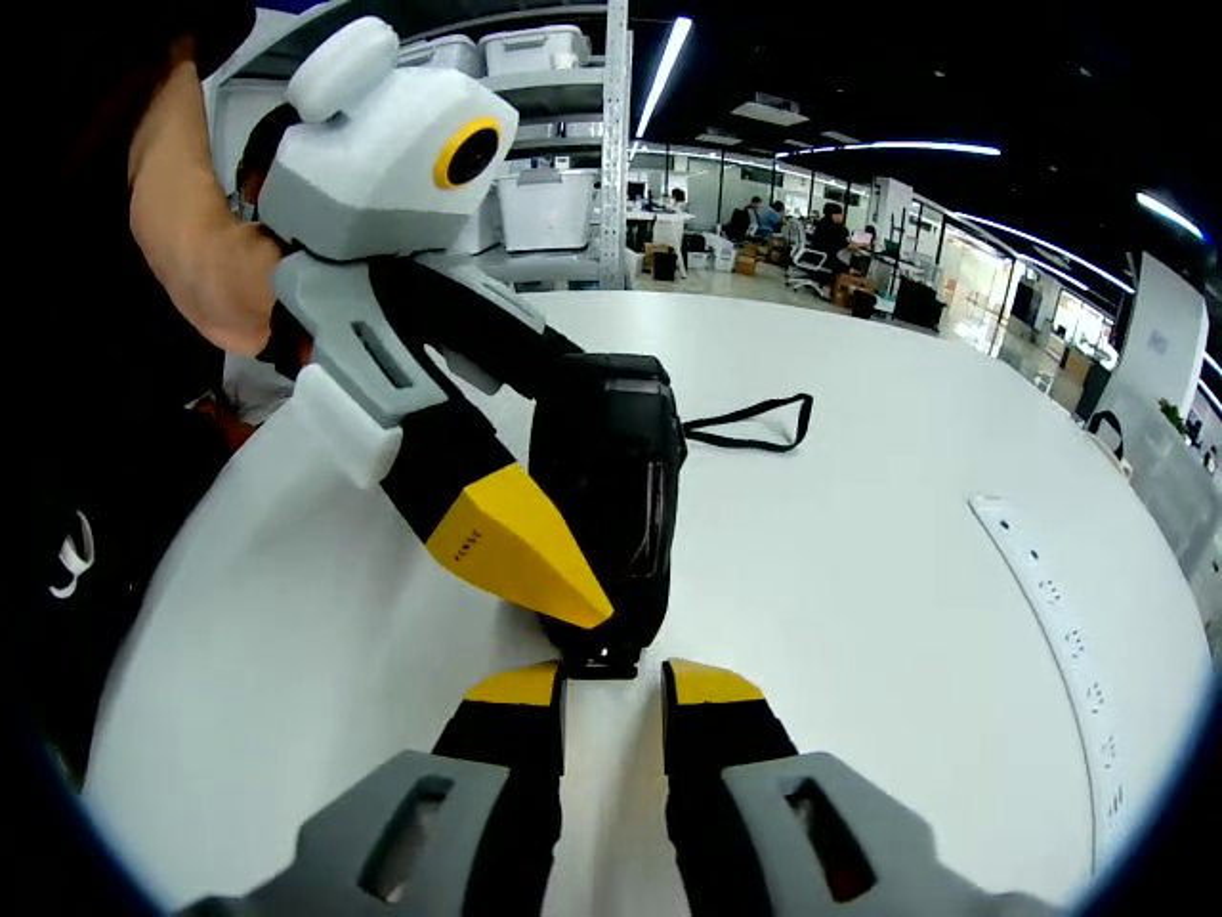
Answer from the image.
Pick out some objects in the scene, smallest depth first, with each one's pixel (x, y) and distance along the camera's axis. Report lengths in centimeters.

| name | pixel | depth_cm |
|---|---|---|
| metal shelf | [581, 266] | 98.1 |
| white plastic storage bin | [543, 209] | 101.8 |
| white plastic storage bin | [482, 230] | 110.7 |
| white plastic storage bin | [590, 127] | 151.5 |
| cardboard box | [844, 285] | 337.7 |
| black office chair | [737, 226] | 475.0 |

